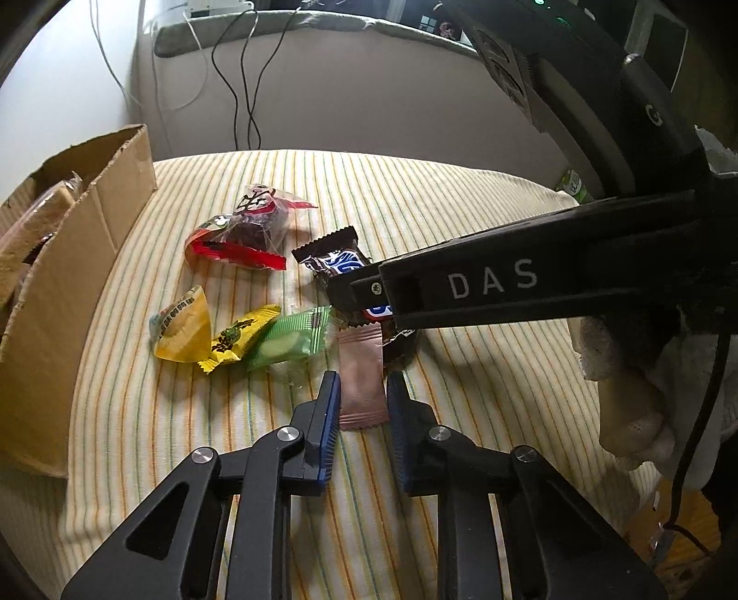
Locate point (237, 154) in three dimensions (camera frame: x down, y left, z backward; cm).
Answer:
(-15.5, 13.1, -24.2)

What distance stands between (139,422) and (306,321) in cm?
9.6

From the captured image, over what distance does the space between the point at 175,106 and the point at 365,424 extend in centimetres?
66.3

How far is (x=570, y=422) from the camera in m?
0.134

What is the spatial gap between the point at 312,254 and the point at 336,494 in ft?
0.407

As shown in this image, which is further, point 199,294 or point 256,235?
point 256,235

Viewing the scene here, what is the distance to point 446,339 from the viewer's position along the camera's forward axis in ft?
0.516

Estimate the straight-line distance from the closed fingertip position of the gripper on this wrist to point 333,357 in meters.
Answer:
0.018

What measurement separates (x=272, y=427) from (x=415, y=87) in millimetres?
639

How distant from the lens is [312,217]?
19.9 cm

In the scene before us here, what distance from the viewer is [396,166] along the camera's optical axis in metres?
0.278

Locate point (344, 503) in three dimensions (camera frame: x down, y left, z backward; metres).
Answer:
(0.081, 0.008, -0.096)

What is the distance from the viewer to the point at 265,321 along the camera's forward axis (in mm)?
124

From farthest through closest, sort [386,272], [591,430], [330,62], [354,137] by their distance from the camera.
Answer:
[354,137], [330,62], [591,430], [386,272]

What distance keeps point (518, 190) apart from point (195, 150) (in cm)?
62.8

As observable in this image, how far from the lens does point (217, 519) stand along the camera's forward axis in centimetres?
5.1

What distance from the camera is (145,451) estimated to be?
0.085 metres

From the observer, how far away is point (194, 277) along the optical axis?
0.148 meters

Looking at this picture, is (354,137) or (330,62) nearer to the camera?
(330,62)

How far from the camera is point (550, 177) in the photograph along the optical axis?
707 millimetres

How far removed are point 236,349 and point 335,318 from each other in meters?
0.054

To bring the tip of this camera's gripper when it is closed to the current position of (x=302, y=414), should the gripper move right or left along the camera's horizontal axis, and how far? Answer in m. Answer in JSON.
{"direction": "left", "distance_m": 0.022}

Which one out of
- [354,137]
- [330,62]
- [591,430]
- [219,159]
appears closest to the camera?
[591,430]

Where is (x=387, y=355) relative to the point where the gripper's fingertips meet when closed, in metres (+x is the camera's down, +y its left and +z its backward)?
(-0.010, -0.012, -0.009)

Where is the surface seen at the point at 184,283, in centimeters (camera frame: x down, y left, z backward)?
(-1.3, 10.7, -14.4)

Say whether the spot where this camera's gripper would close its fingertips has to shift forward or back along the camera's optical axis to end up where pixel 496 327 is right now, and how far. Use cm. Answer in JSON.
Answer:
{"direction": "forward", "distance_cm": 4.0}

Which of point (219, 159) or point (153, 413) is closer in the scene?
point (153, 413)
